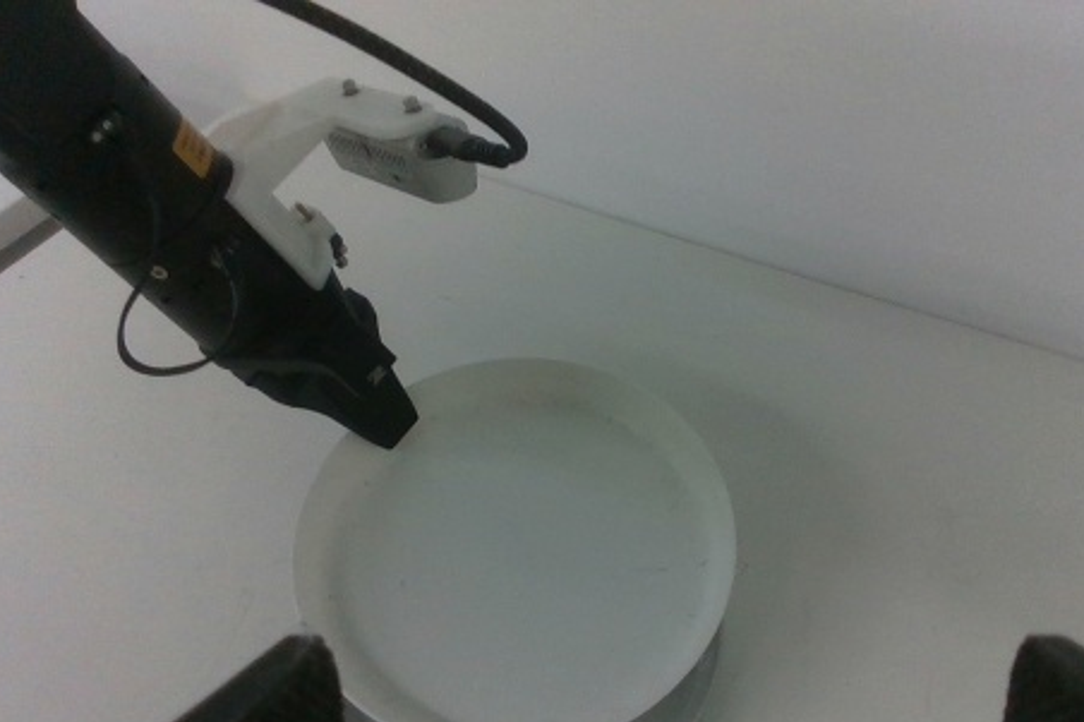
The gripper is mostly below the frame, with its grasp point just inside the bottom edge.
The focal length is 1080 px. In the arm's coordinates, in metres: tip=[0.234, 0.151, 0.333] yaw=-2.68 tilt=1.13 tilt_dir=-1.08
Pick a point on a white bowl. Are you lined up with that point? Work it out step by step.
White bowl: pixel (521, 552)
Going straight down, the gripper lands: below the image
Error right in the image: about -0.073 m
Error up in the image: about 0.261 m
Image right, in the arm's axes = (cos(yaw), sin(yaw)) = (cos(-2.68), sin(-2.68)) = (-0.895, -0.445)
Image up, in the arm's axes = (-sin(yaw), cos(yaw)) = (0.445, -0.895)
Move = error right * image right + error up * image up = -0.073 * (-0.895, -0.445) + 0.261 * (0.445, -0.895) = (0.181, -0.201) m
Target = tip + move = (0.234, 0.151) + (0.181, -0.201) = (0.415, -0.050) m
Distance to move = sqrt(0.181^2 + (-0.201)^2) = 0.270 m
Lined up (within 0.02 m)? 0.270 >= 0.02, so no
